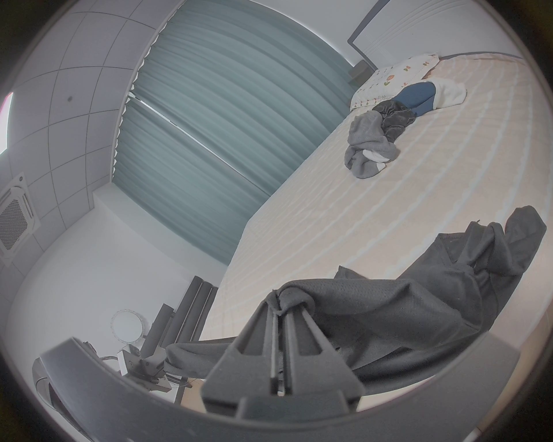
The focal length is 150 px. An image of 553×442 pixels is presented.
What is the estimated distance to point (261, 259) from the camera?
2.297 ft

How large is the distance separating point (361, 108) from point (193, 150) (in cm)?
176.3

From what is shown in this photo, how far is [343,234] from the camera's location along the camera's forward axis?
36.6 centimetres

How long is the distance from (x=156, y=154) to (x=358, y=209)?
2361mm

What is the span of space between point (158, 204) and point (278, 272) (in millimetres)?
2453

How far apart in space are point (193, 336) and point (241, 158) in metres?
2.39

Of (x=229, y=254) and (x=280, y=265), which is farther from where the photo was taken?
(x=229, y=254)

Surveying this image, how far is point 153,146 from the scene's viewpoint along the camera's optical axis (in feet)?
4.97

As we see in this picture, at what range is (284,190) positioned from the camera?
1187mm

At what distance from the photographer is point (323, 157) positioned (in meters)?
0.88

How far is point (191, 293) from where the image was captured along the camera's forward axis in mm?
1960

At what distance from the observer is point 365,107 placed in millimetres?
754

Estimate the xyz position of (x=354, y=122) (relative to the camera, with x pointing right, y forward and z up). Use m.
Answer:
(0.272, 0.418, 0.340)

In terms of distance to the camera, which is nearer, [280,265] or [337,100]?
[280,265]

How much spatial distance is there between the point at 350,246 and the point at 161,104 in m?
2.32

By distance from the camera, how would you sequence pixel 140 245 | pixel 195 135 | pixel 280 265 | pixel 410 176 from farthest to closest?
pixel 140 245 → pixel 195 135 → pixel 280 265 → pixel 410 176

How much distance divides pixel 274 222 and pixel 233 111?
1297mm

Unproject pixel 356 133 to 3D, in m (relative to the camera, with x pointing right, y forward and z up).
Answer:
(0.272, 0.420, 0.296)

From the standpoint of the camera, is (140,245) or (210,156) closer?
(210,156)

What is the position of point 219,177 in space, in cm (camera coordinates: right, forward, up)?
(-69.4, 171.8, 54.2)

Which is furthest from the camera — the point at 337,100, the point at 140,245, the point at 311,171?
the point at 140,245

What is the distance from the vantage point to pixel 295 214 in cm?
69.1

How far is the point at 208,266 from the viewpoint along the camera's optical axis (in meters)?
2.39
